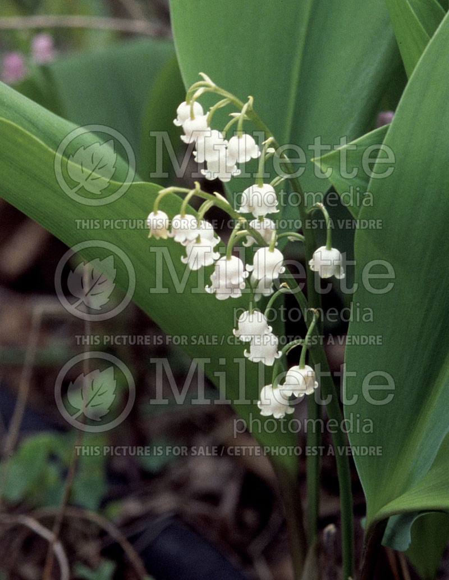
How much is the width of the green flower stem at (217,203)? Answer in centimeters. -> 0.2
